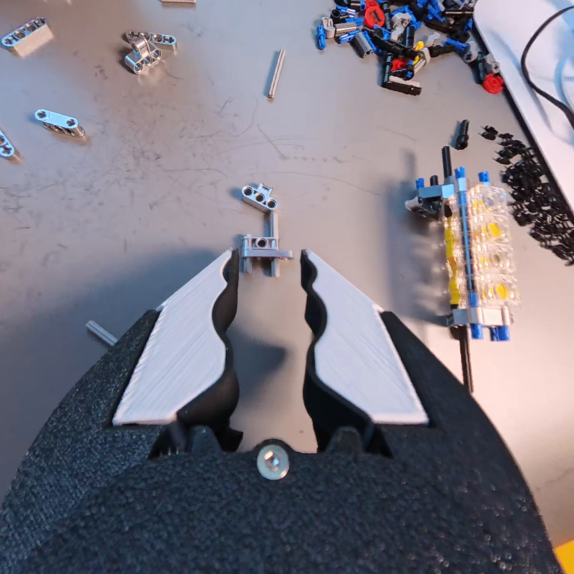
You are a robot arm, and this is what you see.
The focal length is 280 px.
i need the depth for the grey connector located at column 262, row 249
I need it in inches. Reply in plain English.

In camera coordinates, the grey connector located at column 262, row 249 has a depth of 6.3 inches.

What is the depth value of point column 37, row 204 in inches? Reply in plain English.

Point column 37, row 204 lies at roughly 5.8 inches from the camera.

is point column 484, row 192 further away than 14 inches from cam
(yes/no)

no

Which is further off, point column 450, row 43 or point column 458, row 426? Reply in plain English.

Between point column 450, row 43 and point column 458, row 426, the more distant from the lens is point column 450, row 43.

